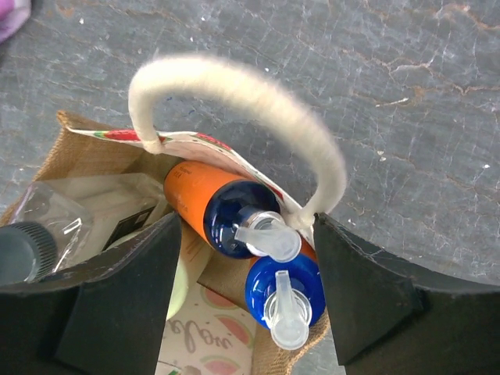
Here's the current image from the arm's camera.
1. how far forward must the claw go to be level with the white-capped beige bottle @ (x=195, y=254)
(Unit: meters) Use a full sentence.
Moving straight along its axis, the tool tip reaches the level of the white-capped beige bottle @ (x=195, y=254) after 0.035 meters.
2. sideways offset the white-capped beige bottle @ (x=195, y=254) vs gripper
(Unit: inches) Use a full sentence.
The side offset from the fingertips to the white-capped beige bottle @ (x=195, y=254) works out to 1.7 inches to the left.
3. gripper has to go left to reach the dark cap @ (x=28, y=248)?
yes
